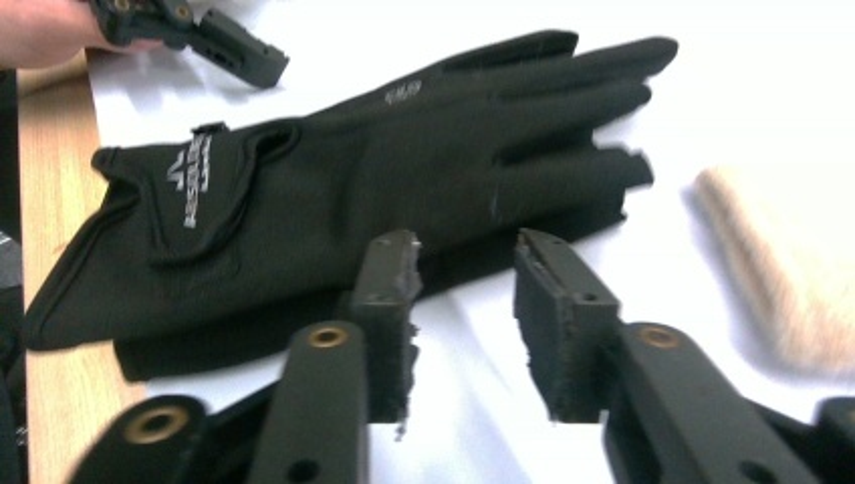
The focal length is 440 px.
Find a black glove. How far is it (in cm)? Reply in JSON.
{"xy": [238, 218], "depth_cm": 15.1}
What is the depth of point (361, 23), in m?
0.25
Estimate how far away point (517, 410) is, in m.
0.13
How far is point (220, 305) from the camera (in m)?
0.13
